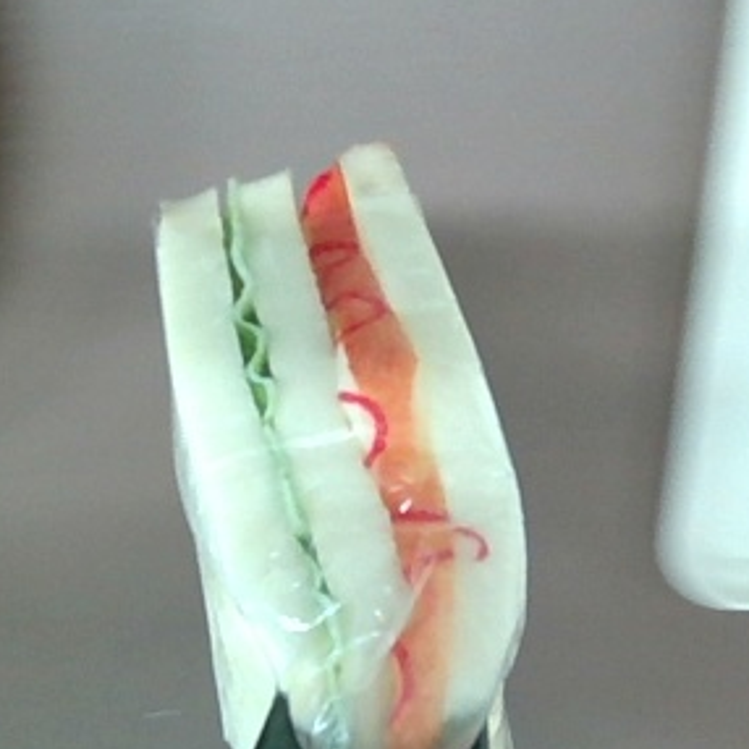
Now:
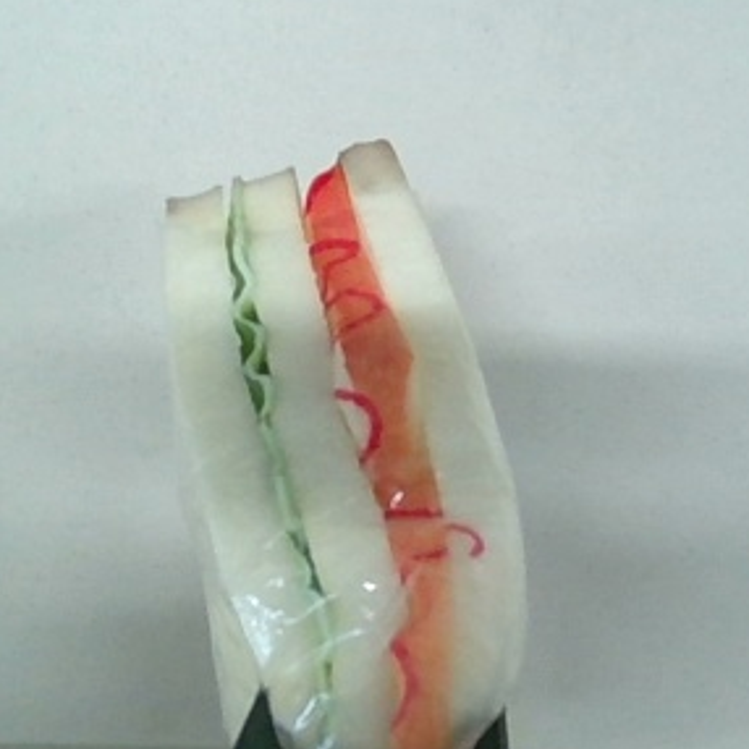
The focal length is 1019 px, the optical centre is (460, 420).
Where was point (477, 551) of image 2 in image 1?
moved
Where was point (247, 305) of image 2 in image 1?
moved
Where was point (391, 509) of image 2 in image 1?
moved
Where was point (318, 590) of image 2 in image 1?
moved
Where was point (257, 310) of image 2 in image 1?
moved
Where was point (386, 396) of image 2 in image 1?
moved
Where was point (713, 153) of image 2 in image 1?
out of view
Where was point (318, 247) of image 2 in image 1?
moved
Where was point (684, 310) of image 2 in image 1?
out of view
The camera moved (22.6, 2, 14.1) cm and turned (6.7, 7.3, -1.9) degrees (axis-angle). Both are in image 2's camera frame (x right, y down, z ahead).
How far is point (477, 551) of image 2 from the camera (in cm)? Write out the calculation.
Match in image 1: it moved, so can't triangulate
Depth by eye ≈ 14.1 cm
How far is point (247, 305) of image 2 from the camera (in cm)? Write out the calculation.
Match in image 1: it moved, so can't triangulate
Depth by eye ≈ 16.3 cm
